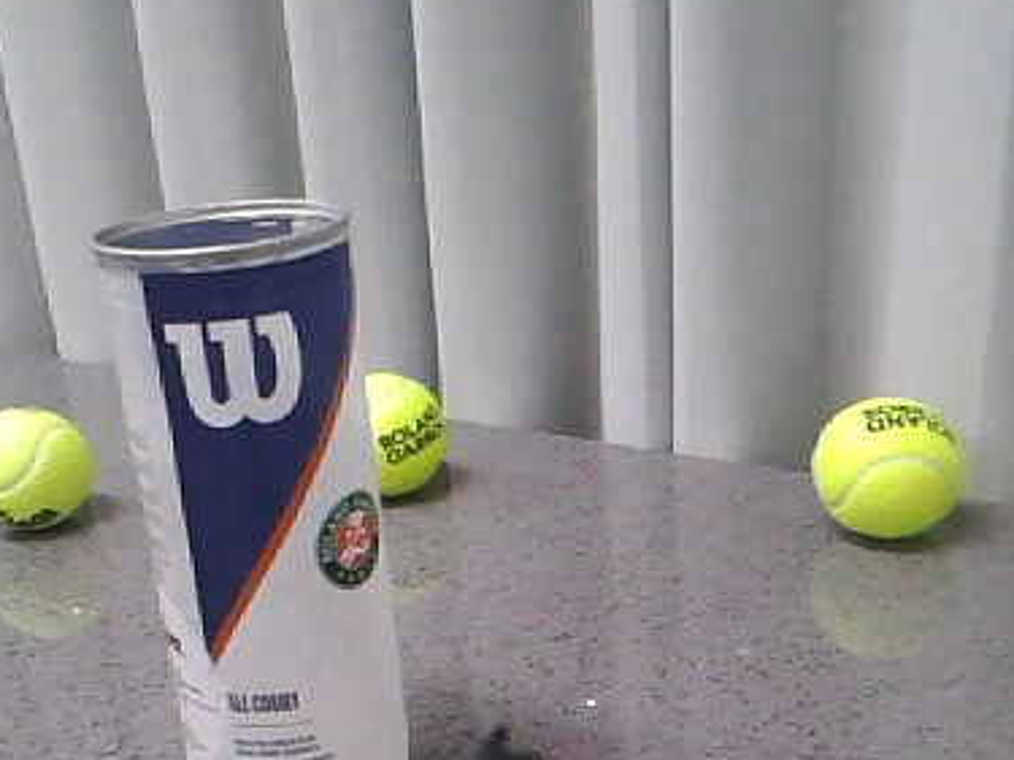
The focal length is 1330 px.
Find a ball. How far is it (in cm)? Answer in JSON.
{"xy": [25, 471], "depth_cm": 68.4}
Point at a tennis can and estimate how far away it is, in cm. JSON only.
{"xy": [231, 296], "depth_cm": 34.3}
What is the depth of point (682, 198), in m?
0.69
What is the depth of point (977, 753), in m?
0.47
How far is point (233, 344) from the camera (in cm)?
34.9
